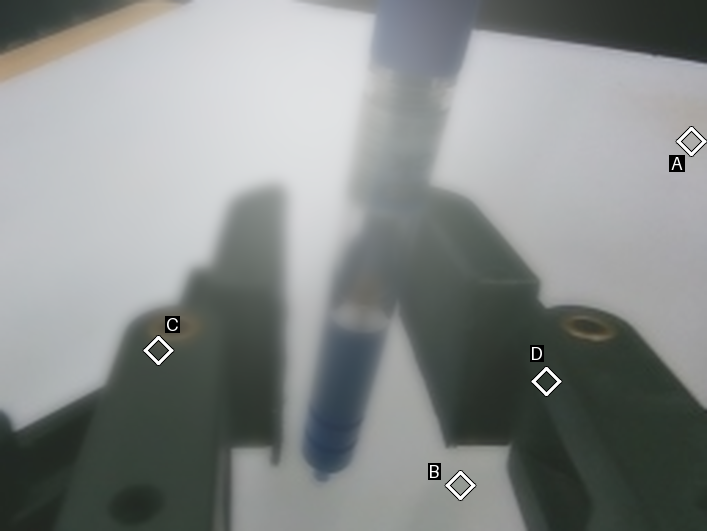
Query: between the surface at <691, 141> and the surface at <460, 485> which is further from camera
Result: The surface at <691, 141>
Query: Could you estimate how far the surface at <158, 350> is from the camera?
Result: 6.9 centimeters
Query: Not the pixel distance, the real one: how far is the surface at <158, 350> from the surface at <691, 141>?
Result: 33.8 centimeters
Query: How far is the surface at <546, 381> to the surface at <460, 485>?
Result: 10.8 centimeters
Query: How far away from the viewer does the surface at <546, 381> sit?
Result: 7.5 centimeters
